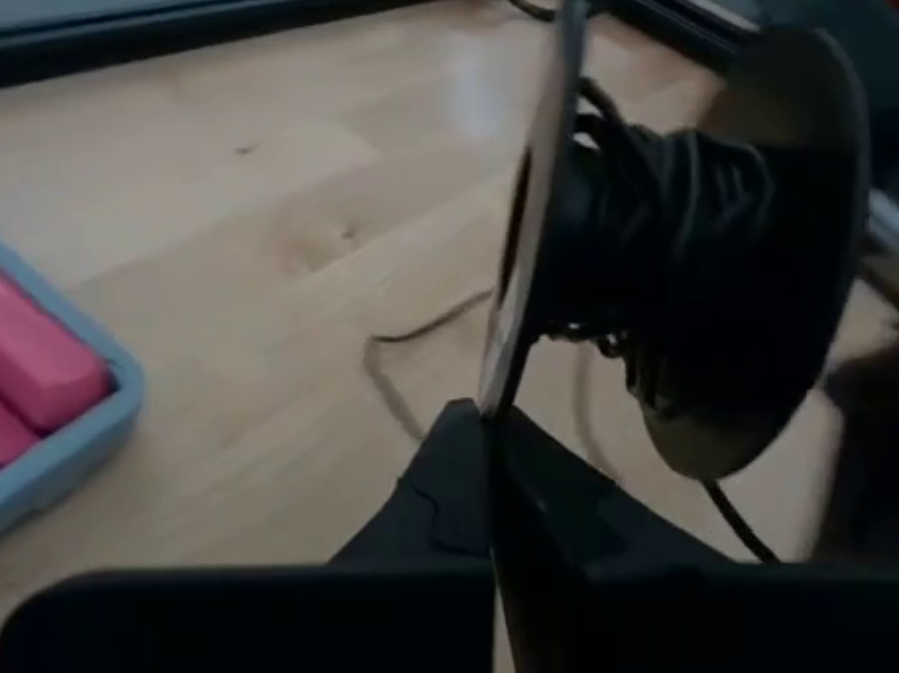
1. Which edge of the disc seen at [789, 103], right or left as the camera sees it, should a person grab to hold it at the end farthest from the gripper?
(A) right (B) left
A
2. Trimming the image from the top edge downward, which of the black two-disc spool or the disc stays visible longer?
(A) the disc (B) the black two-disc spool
B
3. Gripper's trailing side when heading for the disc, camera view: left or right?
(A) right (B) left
B
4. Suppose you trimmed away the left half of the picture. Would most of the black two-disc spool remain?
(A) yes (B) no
A
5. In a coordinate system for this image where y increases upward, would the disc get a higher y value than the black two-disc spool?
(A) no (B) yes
B
